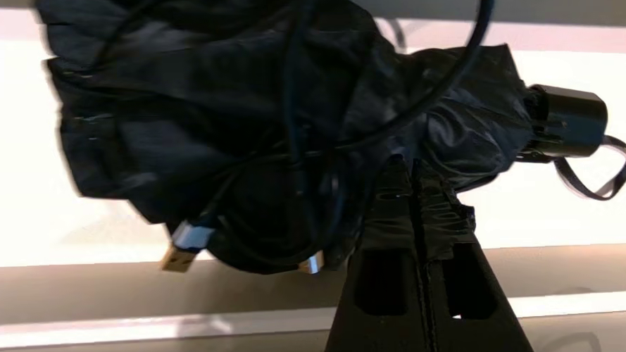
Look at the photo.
pixel of the folded black umbrella: [232, 121]
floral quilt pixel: not found
proximity winner the spot at [134, 241] vs the spot at [261, 329]: spot at [261, 329]
